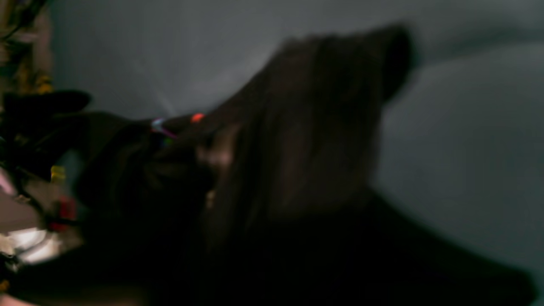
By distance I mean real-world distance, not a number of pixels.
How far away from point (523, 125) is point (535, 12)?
1.28 inches

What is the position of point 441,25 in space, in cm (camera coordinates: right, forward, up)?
(5.8, 7.9, 4.4)

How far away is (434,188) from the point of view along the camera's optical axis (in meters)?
0.083

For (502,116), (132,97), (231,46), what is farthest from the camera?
(132,97)

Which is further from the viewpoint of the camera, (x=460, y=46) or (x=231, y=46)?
(x=231, y=46)

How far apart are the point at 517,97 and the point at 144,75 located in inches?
9.47

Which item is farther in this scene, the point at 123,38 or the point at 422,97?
the point at 123,38

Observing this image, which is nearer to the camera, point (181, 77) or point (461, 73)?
point (461, 73)

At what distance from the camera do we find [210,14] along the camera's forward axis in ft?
0.488

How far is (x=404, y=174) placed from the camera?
0.089 meters

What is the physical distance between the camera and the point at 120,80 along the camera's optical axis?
241mm

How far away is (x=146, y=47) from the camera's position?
0.202 meters

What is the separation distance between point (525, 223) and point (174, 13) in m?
0.220

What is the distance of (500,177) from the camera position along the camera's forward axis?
72 millimetres

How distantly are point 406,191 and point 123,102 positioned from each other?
10.33 inches

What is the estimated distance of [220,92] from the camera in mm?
149

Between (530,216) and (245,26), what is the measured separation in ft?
0.473

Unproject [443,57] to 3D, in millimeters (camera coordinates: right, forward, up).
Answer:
(58, 79, 33)

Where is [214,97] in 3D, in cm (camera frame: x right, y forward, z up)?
(-3.8, 15.3, 3.6)

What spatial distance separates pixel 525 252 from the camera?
7.0 centimetres

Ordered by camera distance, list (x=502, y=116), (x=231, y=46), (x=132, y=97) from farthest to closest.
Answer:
(x=132, y=97)
(x=231, y=46)
(x=502, y=116)

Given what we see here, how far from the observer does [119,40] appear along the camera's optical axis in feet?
0.765

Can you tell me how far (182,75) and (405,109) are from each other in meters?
0.150
